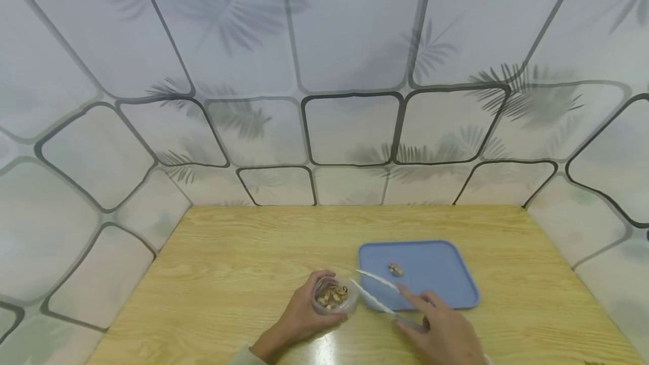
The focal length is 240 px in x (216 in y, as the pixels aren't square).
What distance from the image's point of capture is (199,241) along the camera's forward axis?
64.8 cm

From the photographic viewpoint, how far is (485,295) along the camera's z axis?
0.51 metres

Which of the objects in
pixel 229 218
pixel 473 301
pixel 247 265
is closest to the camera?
pixel 473 301

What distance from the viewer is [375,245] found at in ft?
1.99

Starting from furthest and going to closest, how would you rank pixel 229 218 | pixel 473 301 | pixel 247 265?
pixel 229 218
pixel 247 265
pixel 473 301

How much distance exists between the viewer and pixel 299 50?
0.39 m

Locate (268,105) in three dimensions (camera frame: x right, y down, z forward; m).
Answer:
(-0.107, -0.164, 0.472)

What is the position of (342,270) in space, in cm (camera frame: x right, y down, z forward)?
(4.3, 22.7, 56.4)

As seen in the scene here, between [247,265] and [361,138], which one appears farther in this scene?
[247,265]

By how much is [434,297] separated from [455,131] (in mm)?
359

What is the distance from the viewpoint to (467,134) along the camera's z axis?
0.51 meters

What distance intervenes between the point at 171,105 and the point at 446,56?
518 mm

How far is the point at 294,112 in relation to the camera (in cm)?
47.9

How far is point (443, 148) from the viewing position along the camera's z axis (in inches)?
21.43

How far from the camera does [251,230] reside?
26.44 inches

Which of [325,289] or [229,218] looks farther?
[229,218]

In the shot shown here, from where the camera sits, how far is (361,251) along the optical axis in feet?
1.96

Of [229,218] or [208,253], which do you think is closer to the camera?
[208,253]

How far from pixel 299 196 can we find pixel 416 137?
14.02 inches

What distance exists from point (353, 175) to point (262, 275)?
34.7cm

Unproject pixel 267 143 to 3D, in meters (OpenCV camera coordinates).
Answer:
(-0.126, -0.095, 0.544)

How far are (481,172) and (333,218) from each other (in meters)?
0.40

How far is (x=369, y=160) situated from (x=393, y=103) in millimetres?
158
